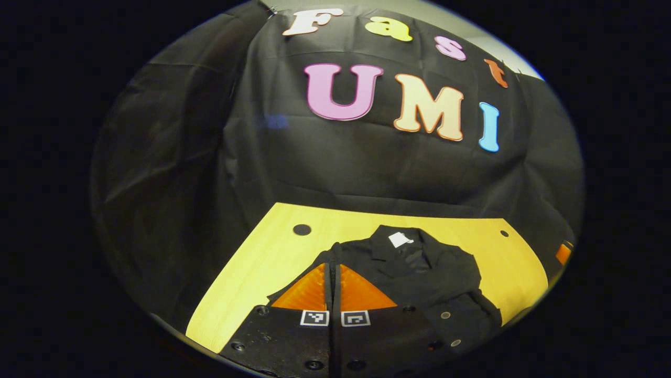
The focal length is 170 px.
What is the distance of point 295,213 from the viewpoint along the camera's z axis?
50.1 centimetres

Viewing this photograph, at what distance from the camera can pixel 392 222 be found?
1.639 ft

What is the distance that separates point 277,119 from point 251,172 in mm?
301

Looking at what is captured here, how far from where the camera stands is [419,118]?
0.54 metres

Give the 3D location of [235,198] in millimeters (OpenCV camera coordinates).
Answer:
(-481, 42, 699)

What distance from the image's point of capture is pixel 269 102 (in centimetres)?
60.3

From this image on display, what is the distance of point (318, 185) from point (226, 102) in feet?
2.01

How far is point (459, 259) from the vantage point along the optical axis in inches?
11.83

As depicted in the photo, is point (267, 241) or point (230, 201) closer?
point (267, 241)

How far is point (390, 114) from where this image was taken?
0.55 m

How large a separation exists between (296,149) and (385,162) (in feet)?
1.22

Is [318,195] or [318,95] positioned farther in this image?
[318,195]

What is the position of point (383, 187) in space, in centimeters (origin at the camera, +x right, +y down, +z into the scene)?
(20.5, -1.6, 69.0)

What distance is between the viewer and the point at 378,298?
8.1cm

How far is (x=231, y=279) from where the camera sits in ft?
0.77

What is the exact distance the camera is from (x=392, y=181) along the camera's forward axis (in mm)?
671

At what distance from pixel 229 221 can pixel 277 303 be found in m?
0.77

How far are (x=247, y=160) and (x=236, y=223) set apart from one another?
0.36 m

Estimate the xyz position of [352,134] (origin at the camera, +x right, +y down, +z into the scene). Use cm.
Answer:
(6.5, -25.2, 61.2)

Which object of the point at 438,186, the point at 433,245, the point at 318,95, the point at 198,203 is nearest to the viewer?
the point at 433,245

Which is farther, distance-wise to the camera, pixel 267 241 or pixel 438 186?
pixel 438 186

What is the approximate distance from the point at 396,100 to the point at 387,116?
0.09 m

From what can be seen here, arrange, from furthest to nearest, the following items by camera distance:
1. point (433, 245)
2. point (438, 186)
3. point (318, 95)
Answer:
1. point (438, 186)
2. point (318, 95)
3. point (433, 245)
